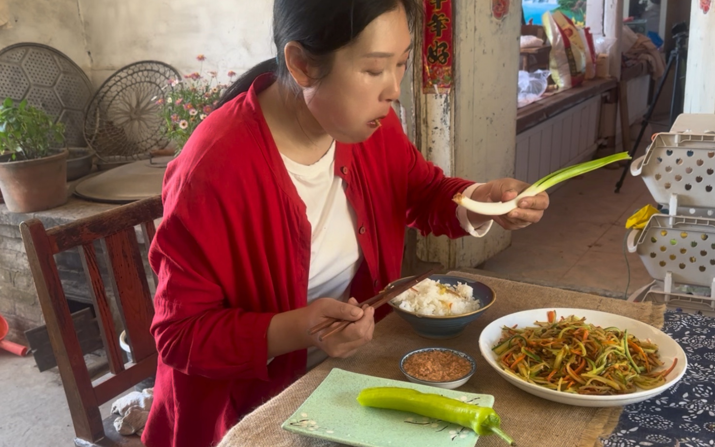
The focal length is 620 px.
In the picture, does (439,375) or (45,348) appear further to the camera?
(45,348)

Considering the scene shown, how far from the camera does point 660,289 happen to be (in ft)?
6.75

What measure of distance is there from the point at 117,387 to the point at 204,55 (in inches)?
98.1

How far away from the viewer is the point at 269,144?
4.30ft

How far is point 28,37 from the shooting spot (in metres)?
3.79

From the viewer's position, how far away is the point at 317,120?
1.32m

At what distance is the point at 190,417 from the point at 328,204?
0.56 meters

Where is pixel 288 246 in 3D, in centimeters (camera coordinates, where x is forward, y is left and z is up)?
(134, 15, -5)

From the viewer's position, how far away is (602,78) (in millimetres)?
5941

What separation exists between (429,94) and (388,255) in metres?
1.73

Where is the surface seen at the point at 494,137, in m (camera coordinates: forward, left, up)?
(3.50, -0.77, 0.48)

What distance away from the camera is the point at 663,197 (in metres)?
1.98

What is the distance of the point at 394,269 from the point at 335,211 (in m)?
0.27

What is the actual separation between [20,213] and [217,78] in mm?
1260

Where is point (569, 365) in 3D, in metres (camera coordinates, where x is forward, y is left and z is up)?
(1.05, -0.36, -0.24)

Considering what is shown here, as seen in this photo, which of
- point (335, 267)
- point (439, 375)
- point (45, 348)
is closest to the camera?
point (439, 375)

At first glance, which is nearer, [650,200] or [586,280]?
[586,280]

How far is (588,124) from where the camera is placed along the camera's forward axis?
5.77 metres

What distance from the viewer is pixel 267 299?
1331 mm

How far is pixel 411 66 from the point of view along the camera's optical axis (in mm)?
3125

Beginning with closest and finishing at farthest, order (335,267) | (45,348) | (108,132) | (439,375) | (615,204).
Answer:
(439,375)
(335,267)
(45,348)
(108,132)
(615,204)

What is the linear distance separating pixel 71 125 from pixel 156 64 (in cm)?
72

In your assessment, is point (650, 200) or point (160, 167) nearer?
point (160, 167)
